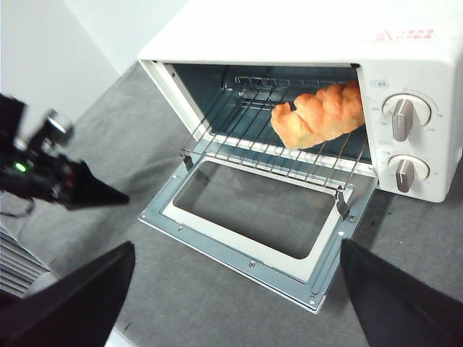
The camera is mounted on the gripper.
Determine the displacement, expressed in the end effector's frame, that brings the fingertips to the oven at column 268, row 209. The TCP reaches the oven at column 268, row 209 after a tool-frame translation of 1.7 inches to the right, 5.4 inches down and 11.6 inches forward.
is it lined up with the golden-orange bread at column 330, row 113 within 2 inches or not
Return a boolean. false
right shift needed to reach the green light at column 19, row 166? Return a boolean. false
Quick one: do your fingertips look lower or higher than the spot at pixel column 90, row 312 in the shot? In the shot, the fingertips appear higher than the spot at pixel column 90, row 312.
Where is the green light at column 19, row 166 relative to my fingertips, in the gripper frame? Move 10.5 inches to the left, 2.6 inches down and 10.8 inches forward.
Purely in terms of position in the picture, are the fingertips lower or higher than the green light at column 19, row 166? The fingertips are lower in the picture.
